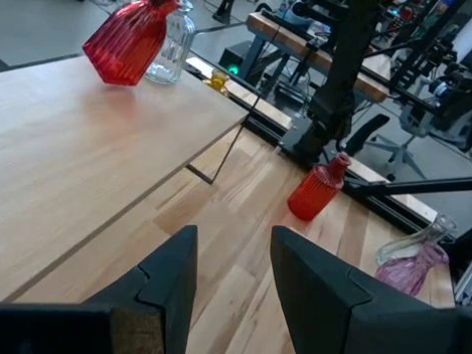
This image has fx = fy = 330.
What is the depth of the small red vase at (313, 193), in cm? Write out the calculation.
Actual span: about 13.4 cm
Edges: (295, 215), (346, 156)
Apparent span = sqrt((346 - 295)^2 + (215 - 156)^2) = 78 px
Distance from the camera = focal length * actual span / apparent span = 330 * 13.4 / 78 = 56.7 cm
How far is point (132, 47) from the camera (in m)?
0.336
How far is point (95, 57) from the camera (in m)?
0.341
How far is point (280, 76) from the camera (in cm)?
281.2
